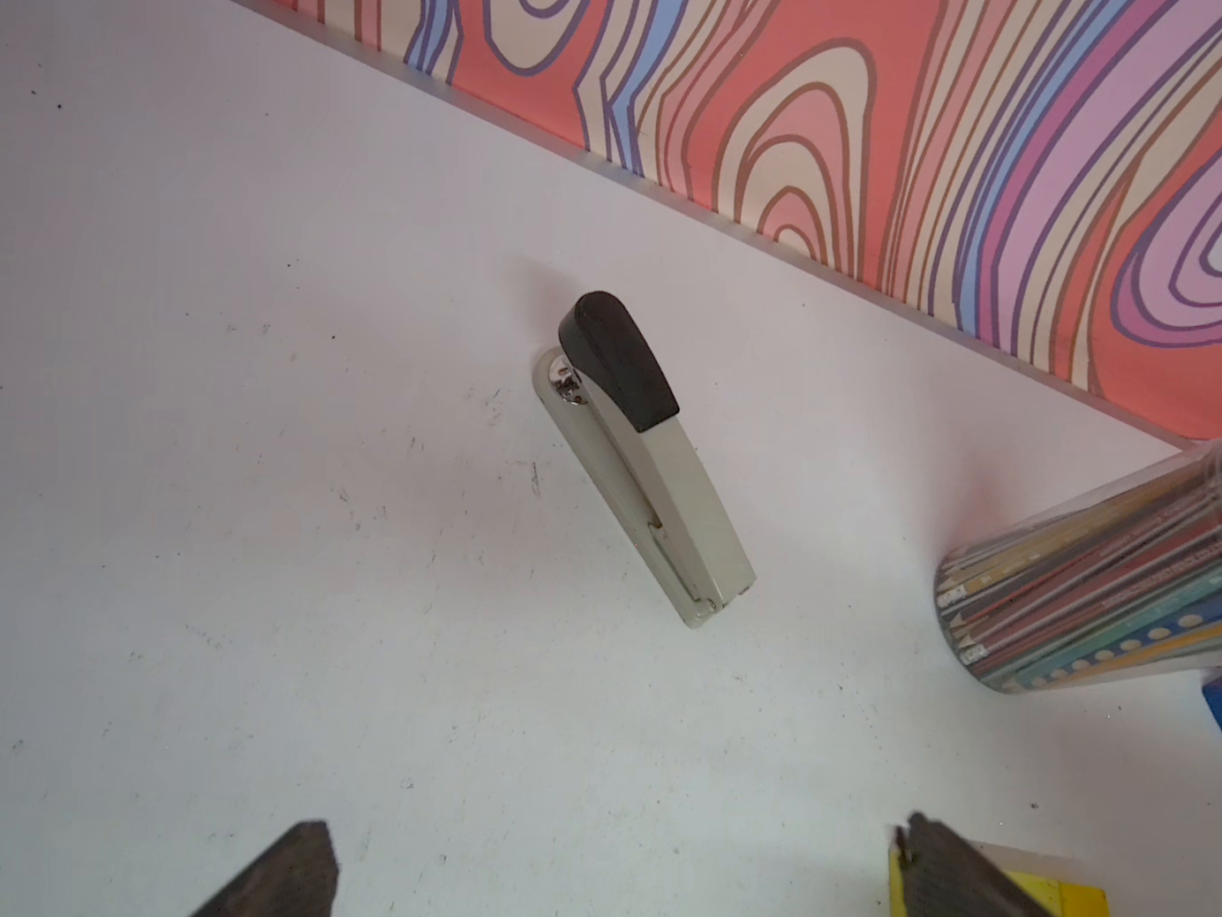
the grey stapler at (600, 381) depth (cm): 26.2
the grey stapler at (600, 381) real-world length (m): 0.137
